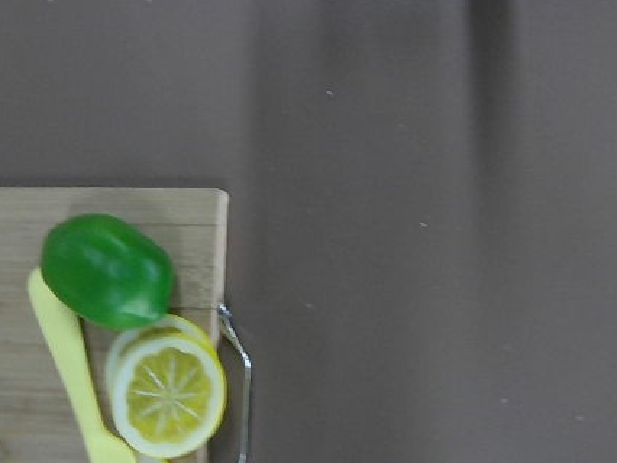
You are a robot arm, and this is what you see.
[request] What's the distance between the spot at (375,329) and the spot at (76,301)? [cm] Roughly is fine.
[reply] about 15 cm
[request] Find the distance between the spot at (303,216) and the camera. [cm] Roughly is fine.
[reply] about 37 cm
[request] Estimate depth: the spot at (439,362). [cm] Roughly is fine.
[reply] about 36 cm
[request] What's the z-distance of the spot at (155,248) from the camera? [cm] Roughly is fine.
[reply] about 34 cm
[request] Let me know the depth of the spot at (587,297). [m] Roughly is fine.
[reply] about 0.35 m
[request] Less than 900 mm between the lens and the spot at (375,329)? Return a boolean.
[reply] true
